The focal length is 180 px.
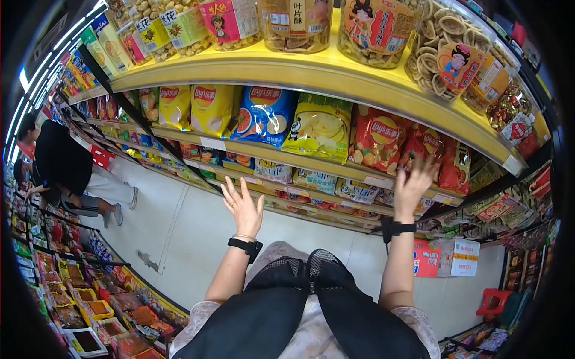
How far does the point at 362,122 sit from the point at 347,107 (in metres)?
0.051

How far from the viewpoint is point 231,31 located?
8.35 inches

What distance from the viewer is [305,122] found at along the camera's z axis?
0.414m

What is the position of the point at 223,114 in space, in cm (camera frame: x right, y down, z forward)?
(-16.4, -15.5, 46.0)

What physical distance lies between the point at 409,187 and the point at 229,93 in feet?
1.645

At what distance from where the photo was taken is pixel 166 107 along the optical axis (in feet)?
1.539

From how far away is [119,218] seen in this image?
4.412ft

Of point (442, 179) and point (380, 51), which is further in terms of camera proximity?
point (442, 179)

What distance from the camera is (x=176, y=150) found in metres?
0.778

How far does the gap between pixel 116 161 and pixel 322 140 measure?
2420mm

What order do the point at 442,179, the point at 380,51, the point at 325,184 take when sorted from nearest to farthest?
the point at 380,51 < the point at 442,179 < the point at 325,184

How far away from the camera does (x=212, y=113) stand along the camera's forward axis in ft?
1.457

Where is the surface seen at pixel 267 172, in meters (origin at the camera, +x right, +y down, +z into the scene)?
(-0.063, 0.000, 0.657)

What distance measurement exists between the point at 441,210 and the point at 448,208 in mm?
39

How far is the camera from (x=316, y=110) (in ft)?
1.308

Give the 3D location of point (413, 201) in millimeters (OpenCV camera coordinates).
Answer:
(305, 68, 356)

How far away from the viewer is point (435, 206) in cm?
59.7

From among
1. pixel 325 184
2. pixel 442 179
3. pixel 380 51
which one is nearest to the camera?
pixel 380 51

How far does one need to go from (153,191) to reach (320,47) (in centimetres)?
195.6

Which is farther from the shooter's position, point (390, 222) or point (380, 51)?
point (390, 222)

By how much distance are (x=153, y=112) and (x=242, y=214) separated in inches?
19.29

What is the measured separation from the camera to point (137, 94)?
47.8cm
